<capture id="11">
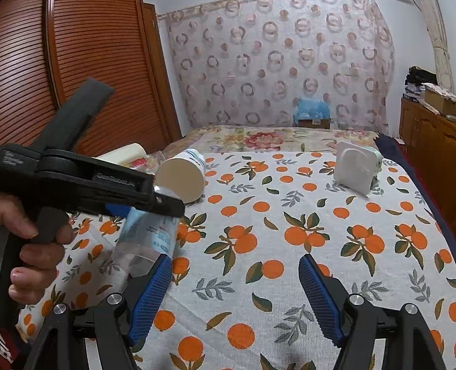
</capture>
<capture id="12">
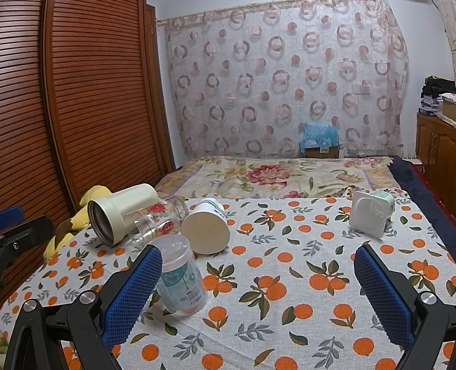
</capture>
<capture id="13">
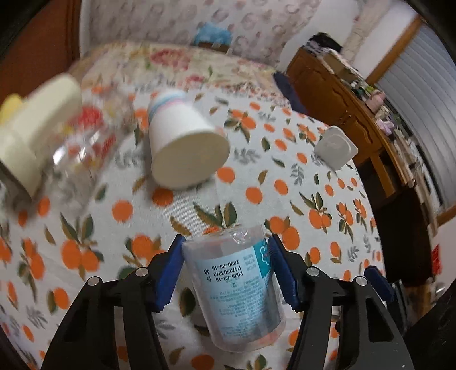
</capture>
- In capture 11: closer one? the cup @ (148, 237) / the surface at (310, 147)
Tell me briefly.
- Closer: the cup @ (148, 237)
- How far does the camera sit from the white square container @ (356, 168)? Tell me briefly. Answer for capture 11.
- Roughly 245 millimeters from the viewpoint.
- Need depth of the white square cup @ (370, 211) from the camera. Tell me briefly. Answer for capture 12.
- Roughly 308 millimeters.
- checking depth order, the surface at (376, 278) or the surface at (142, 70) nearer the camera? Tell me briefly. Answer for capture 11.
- The closer one is the surface at (376, 278).
